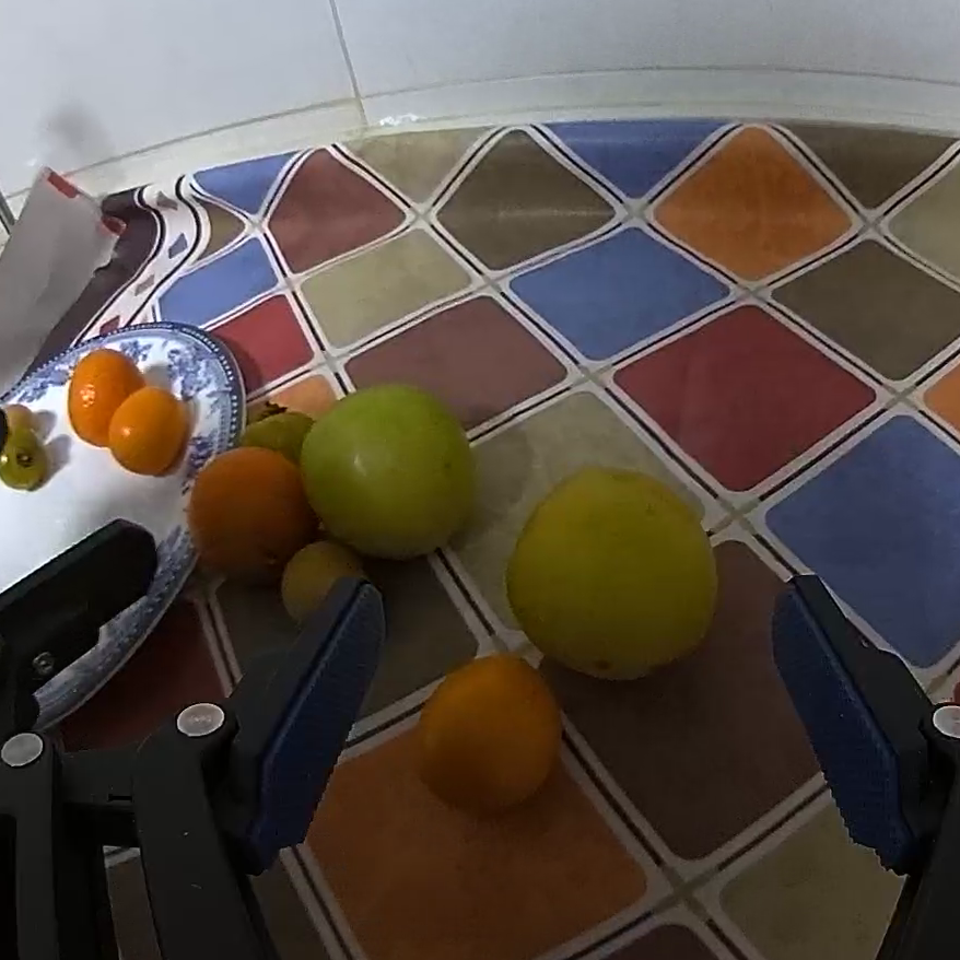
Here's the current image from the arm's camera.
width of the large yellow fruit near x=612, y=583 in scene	4.7cm
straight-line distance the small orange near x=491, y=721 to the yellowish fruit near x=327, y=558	7.0cm
